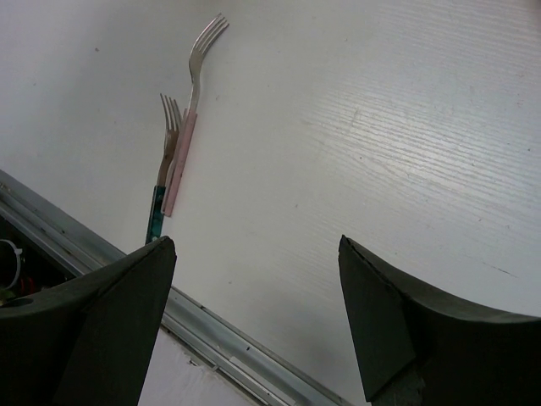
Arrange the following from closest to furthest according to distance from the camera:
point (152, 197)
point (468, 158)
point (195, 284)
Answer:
point (468, 158), point (195, 284), point (152, 197)

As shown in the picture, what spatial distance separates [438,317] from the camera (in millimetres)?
64

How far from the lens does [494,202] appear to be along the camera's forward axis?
9.87 inches

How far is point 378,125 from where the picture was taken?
0.287 meters

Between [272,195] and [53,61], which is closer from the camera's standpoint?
[272,195]

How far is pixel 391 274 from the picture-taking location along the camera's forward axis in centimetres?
10.0

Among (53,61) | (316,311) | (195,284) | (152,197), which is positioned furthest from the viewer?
(53,61)

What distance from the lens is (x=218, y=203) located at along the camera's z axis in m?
0.340

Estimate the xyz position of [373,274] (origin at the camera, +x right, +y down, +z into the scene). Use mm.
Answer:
(31, 22, 100)

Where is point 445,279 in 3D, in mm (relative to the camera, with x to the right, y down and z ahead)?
(138, 60, 259)

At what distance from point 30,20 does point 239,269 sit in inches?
18.89

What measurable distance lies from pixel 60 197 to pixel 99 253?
0.337 ft

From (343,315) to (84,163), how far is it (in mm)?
359

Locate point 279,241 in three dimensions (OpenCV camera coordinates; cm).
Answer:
(0.9, 3.6, 31.2)

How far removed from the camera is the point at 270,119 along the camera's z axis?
32.5cm

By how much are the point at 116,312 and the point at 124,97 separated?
0.369 m

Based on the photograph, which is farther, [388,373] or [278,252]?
[278,252]

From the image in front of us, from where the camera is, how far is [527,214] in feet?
0.794

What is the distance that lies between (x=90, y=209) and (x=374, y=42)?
368mm

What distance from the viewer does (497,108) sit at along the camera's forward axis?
0.255 meters

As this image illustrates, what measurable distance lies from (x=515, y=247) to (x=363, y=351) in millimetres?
202

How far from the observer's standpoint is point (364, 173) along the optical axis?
0.288 m

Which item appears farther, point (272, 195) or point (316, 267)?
point (272, 195)
